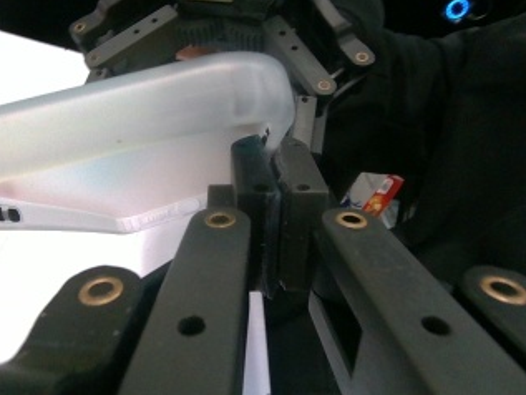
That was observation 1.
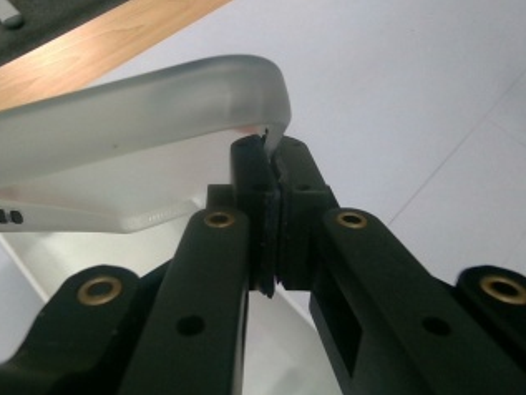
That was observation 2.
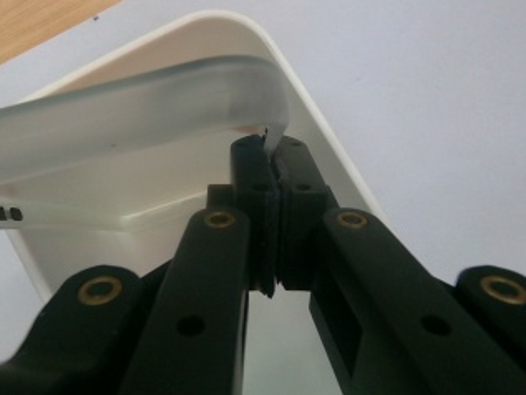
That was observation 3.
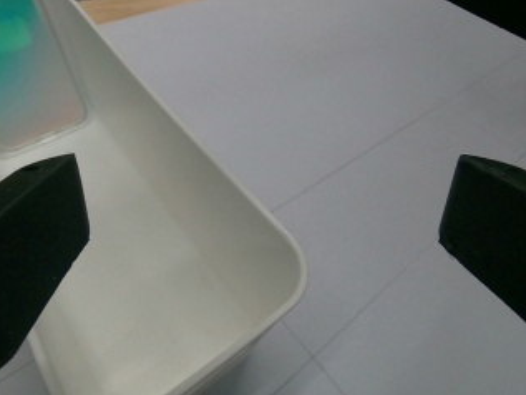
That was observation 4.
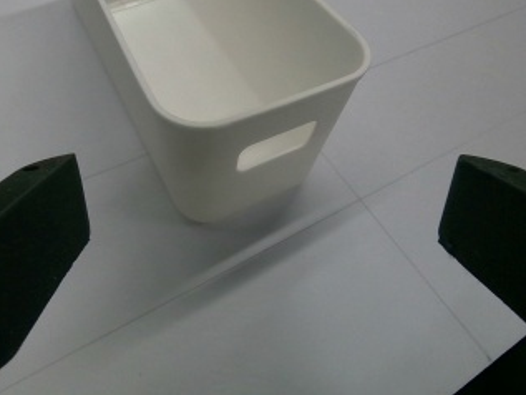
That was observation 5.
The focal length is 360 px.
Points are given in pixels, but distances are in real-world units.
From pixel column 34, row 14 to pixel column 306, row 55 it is 24 centimetres.
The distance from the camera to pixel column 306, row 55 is 19 centimetres.
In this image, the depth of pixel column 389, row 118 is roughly 27 centimetres.
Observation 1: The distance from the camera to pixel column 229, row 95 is 10 centimetres.
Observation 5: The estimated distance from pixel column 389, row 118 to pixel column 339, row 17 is 12 centimetres.
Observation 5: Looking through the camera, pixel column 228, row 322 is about 18 centimetres away.
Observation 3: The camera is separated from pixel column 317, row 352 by 19 centimetres.
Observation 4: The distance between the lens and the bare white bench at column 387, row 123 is 36 centimetres.
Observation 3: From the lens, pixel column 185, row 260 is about 7 centimetres away.
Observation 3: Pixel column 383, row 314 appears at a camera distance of 6 centimetres.
